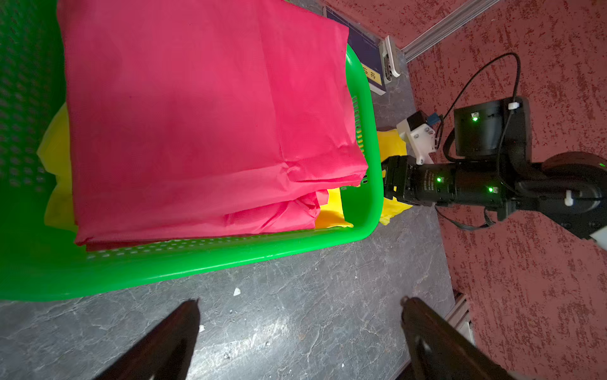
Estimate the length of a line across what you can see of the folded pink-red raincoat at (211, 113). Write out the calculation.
Real size ≈ 26.0 cm
Edge pixels: (70, 125), (351, 102)
Size in the image = √((351 - 70)² + (125 - 102)²) = 282 px
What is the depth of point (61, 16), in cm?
13.4
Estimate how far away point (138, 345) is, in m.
0.068
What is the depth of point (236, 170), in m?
0.171
